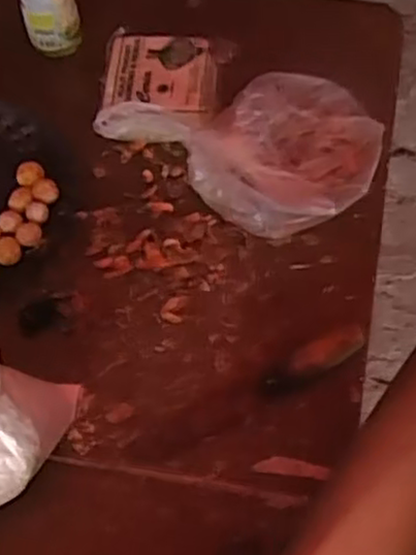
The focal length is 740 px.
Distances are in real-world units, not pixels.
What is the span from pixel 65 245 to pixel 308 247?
24.2cm

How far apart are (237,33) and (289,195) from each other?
1.007 ft

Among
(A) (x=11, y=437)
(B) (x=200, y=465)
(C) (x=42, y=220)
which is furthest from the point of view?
(C) (x=42, y=220)

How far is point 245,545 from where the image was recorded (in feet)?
1.974

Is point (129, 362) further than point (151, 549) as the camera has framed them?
Yes

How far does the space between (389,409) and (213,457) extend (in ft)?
1.083

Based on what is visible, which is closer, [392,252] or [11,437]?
[11,437]

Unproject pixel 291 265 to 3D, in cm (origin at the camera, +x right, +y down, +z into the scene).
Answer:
(8.3, -1.1, 73.7)

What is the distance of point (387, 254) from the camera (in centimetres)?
161.7

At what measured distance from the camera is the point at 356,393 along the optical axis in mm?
665

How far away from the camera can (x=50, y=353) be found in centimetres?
70.6

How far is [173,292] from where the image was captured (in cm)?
72.6

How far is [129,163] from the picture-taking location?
804 mm

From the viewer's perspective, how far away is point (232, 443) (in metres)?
0.650

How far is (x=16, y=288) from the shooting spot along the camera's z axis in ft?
2.398

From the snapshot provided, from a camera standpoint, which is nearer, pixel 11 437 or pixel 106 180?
pixel 11 437

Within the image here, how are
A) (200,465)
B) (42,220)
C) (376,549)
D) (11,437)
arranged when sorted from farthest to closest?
(42,220) > (200,465) > (11,437) > (376,549)

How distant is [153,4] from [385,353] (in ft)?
2.902

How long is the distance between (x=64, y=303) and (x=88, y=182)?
0.514 feet

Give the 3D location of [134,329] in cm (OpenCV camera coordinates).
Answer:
(-7.0, 5.0, 70.9)

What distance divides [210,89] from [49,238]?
0.246 meters

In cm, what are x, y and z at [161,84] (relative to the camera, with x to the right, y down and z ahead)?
(-4.9, -20.4, 80.0)

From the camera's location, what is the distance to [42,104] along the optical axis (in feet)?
3.004
